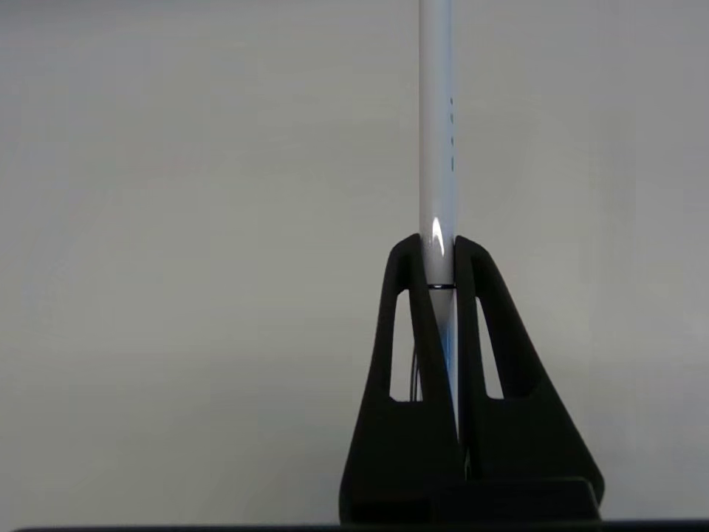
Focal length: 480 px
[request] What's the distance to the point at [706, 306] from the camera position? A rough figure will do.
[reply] Somewhere near 17 cm.
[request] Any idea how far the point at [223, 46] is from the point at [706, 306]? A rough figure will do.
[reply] The distance is about 25 cm.
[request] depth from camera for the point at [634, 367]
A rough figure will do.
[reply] Around 17 cm.
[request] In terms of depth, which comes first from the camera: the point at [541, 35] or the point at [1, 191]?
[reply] The point at [541, 35], by the look of it.
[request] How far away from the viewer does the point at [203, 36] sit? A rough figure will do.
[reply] Its depth is about 26 cm.
